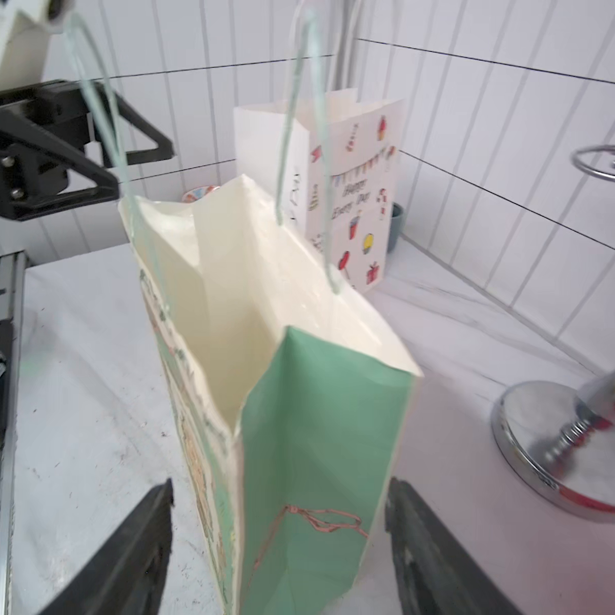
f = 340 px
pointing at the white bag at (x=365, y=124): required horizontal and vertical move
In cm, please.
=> 9.8 centimeters to the right and 8.6 centimeters up
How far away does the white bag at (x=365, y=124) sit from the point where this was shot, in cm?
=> ~39.9 centimeters
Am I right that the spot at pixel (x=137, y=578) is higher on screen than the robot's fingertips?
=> no
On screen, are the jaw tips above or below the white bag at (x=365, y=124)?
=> below
